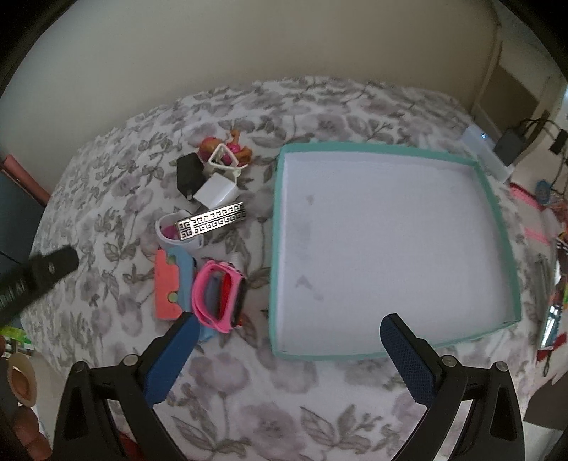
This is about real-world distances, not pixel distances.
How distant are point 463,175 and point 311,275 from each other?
0.272 metres

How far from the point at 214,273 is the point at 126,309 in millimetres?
143

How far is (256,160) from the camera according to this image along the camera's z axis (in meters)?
0.277

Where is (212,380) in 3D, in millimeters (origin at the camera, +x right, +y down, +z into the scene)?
(-77, 133, 184)

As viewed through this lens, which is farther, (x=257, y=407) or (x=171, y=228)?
(x=171, y=228)

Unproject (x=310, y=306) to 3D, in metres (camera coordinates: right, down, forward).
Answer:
(0.021, 0.053, 0.200)

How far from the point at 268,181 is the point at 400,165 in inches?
6.89

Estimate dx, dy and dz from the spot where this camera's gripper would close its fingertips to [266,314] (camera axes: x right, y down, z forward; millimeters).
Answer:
(-22, 26, 75)

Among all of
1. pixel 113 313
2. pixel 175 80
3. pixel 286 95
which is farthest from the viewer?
pixel 175 80

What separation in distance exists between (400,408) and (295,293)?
0.538 feet

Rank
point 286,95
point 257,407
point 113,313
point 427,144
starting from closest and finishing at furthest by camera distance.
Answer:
1. point 257,407
2. point 113,313
3. point 427,144
4. point 286,95

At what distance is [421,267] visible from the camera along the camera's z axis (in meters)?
0.198

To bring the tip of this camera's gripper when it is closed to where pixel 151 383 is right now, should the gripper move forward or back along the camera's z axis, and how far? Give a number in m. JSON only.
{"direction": "back", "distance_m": 0.073}

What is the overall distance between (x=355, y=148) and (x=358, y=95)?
7.41 inches

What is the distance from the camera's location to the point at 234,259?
0.229m

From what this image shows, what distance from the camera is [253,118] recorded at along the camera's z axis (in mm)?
297

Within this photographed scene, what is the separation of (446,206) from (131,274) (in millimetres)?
421

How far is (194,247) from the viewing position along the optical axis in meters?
0.228

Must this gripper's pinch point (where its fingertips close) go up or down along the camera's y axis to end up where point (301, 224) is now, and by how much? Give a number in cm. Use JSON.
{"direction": "up", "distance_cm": 6.3}

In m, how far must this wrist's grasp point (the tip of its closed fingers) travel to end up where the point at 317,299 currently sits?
0.078

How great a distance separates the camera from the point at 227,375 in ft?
0.608

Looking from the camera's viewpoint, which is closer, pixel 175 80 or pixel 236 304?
pixel 236 304

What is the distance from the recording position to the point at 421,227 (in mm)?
213

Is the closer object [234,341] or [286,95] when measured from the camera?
[234,341]

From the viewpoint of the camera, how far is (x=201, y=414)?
0.169 meters

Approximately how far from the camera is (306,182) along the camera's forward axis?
9.86 inches

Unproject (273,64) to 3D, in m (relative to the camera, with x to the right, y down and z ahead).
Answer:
(-0.032, -0.414, 0.356)
